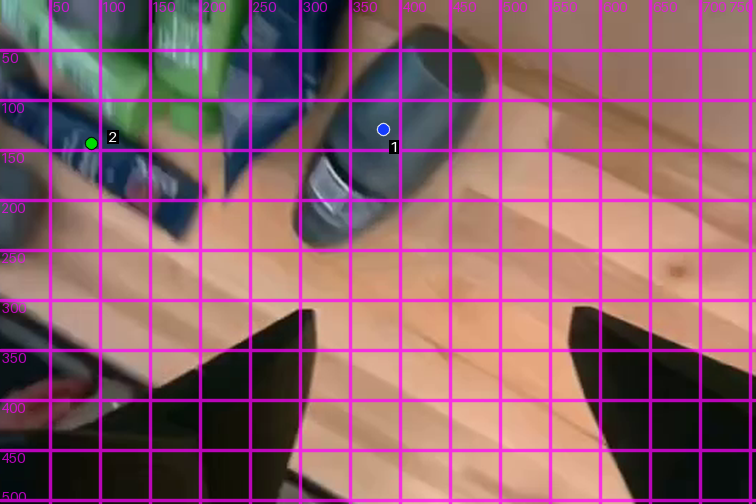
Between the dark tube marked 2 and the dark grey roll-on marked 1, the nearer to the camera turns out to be the dark grey roll-on.
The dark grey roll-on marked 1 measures 4 cm across.
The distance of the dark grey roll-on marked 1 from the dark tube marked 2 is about 17 cm.
